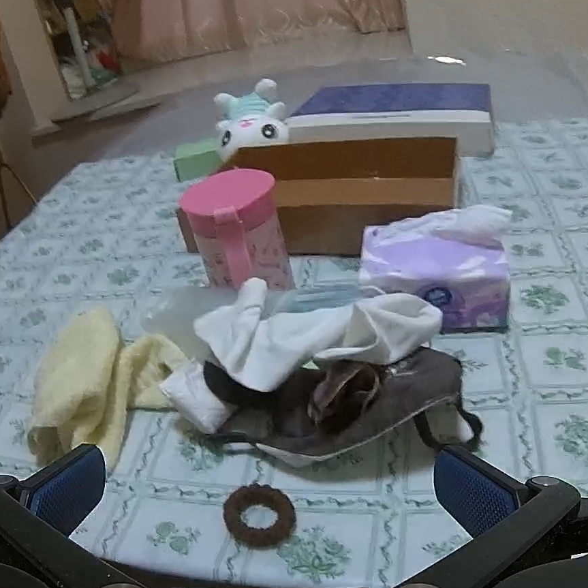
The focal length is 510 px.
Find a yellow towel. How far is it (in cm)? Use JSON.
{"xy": [90, 377], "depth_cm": 41.3}
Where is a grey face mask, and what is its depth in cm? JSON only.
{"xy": [321, 414], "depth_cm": 35.5}
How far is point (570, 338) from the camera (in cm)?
40.3
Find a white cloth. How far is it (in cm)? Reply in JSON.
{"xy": [253, 349], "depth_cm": 39.1}
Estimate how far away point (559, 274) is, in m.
0.472
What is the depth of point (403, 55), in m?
1.446
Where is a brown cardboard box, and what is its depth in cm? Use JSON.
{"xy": [332, 189], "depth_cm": 71.9}
